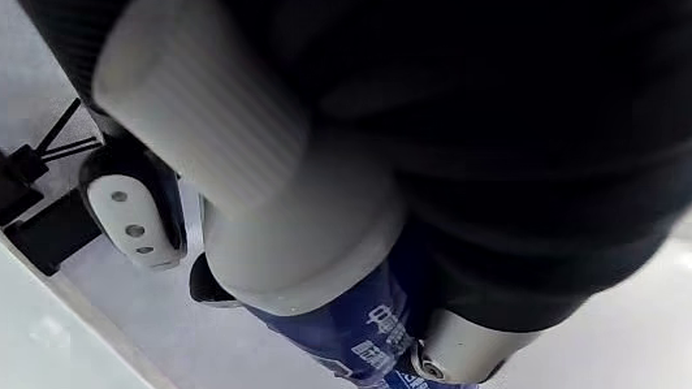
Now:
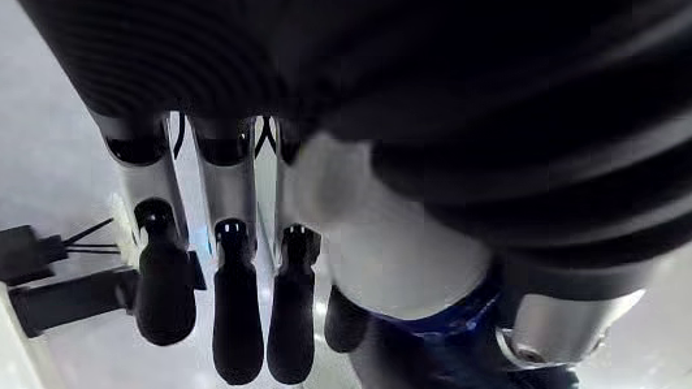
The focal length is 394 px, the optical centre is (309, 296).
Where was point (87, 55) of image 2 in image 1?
on the gripper
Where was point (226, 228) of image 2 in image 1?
moved
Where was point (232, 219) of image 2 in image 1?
moved
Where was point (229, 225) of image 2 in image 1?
moved
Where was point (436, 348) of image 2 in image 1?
moved
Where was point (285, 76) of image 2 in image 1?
on the gripper
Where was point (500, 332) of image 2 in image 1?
on the gripper
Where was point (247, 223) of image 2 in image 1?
moved
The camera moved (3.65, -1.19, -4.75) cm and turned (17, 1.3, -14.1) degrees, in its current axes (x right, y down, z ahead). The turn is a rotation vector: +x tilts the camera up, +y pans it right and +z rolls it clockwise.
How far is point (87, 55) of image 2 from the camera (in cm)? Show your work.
In image 1: it moves with the camera, so can't triangulate
Depth: about 6.8 cm
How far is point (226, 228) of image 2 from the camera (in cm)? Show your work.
In image 1: it moved, so can't triangulate
Depth: about 14.5 cm
